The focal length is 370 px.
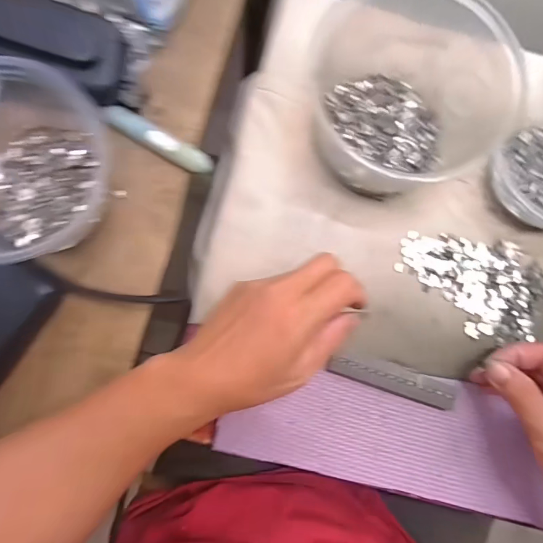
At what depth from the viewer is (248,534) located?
28.7cm

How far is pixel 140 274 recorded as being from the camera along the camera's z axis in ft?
0.814

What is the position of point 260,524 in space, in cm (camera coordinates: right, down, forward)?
(-0.9, 21.5, 29.5)

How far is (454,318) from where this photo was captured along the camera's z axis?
0.960ft

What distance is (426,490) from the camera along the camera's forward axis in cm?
27.1

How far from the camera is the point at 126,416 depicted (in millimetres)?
202

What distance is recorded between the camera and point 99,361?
0.240 meters

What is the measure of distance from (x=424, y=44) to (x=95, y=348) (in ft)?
1.194

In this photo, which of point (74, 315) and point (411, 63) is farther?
point (411, 63)

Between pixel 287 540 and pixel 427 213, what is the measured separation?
294 mm

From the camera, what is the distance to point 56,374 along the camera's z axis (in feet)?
0.769

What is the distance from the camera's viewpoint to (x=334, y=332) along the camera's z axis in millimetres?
227

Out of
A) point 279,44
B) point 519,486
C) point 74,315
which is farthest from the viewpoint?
point 279,44

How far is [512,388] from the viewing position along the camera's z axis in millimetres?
243

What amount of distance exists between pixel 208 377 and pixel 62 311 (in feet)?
0.376

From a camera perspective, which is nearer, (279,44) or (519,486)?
(519,486)

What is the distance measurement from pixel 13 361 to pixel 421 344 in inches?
11.42

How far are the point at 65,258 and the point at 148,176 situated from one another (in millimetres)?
79

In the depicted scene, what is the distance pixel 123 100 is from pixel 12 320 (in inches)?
6.50

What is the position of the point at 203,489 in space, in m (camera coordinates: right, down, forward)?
(-0.061, 0.195, 0.312)

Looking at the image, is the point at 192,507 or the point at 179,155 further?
the point at 192,507

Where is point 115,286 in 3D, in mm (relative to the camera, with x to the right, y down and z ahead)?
(-104, 10, 243)

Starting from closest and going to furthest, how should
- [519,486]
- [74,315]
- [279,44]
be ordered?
[74,315]
[519,486]
[279,44]
